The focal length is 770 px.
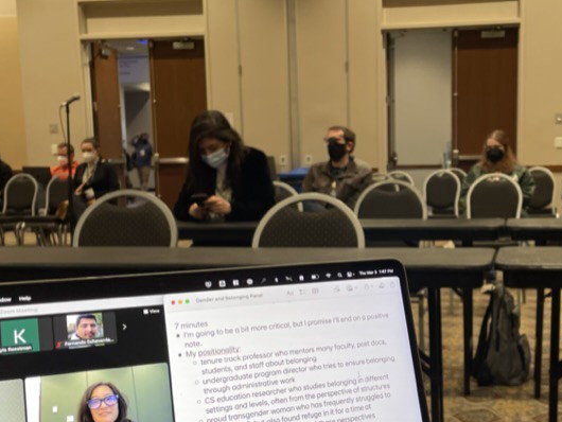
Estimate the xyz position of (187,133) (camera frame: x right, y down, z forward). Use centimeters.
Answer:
(-107, -90, 934)

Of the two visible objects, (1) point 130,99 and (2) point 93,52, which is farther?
(1) point 130,99

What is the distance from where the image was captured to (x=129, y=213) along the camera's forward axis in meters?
3.09

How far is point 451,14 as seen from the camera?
8.52 m

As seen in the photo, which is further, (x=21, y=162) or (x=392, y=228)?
(x=21, y=162)

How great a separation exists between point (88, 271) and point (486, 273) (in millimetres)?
1169

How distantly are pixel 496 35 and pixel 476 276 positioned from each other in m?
6.90

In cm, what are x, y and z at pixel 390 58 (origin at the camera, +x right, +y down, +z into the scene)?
(125, -171, 879)

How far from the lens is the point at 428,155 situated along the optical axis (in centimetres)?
1018

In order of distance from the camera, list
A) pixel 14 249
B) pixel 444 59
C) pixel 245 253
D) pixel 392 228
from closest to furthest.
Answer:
pixel 245 253, pixel 14 249, pixel 392 228, pixel 444 59

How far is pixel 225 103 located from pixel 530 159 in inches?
136

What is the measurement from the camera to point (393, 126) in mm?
9182

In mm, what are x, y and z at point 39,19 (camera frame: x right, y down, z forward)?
(-2729, -2172, 9471)

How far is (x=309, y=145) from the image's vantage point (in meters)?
8.84

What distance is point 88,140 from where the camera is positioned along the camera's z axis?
728 cm

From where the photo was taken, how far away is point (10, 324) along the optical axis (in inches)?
21.7

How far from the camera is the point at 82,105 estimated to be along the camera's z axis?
948 cm

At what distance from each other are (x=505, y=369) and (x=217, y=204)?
5.07 feet

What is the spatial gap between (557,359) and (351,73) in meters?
6.56

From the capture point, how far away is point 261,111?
8.89m

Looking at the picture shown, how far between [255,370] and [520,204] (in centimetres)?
460

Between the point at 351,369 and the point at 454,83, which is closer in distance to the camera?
the point at 351,369

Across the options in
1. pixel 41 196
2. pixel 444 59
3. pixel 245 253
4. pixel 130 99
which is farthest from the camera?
pixel 130 99
